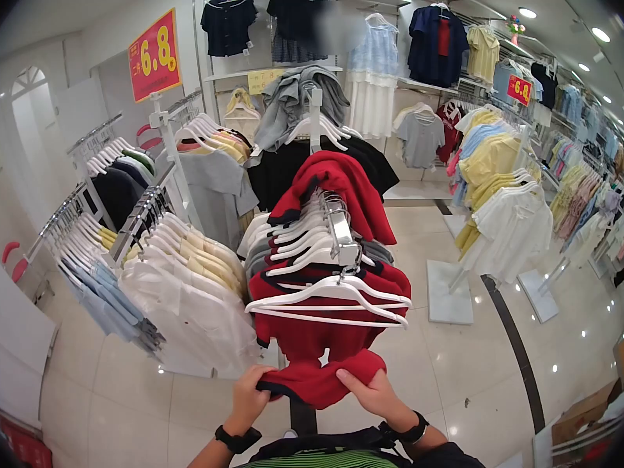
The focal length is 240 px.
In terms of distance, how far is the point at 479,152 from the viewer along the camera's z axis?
1.064 metres

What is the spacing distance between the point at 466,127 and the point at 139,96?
2314 mm

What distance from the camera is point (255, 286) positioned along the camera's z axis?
58.0cm

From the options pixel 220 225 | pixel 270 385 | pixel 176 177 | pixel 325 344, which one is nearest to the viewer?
pixel 270 385

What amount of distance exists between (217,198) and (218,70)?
1791 mm

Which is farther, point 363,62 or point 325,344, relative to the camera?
point 363,62

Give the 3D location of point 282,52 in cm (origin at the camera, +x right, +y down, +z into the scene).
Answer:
(-21.7, -138.4, 145.2)

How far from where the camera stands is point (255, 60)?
1.787 metres

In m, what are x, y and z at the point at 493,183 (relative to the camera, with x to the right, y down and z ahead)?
(0.937, -0.256, 0.970)

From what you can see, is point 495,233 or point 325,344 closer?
point 325,344

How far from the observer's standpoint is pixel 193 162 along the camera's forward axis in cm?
78.1

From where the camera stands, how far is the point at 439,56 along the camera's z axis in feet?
4.678

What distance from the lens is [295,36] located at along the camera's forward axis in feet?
4.574

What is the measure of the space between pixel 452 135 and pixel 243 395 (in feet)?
8.184

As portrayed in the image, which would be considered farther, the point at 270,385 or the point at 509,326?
the point at 509,326

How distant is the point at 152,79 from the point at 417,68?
6.872ft

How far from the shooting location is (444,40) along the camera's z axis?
1239 mm

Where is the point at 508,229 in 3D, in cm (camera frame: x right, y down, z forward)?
(98.6, -1.6, 91.7)

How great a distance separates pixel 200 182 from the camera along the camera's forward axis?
82.8cm

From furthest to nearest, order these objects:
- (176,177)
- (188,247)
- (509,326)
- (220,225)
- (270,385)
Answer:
(509,326)
(220,225)
(176,177)
(188,247)
(270,385)

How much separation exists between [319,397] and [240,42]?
2.126m

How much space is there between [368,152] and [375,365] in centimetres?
63.1

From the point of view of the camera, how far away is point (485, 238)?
1.027 metres
